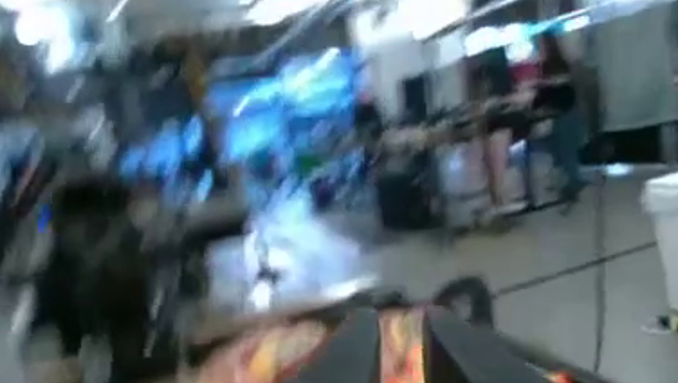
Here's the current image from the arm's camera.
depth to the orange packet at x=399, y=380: 57.5 cm
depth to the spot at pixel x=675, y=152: 428.3 cm
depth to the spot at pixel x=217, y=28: 496.5 cm
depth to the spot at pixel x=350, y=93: 516.6 cm
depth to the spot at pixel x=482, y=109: 493.9 cm
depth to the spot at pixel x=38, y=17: 422.7 cm
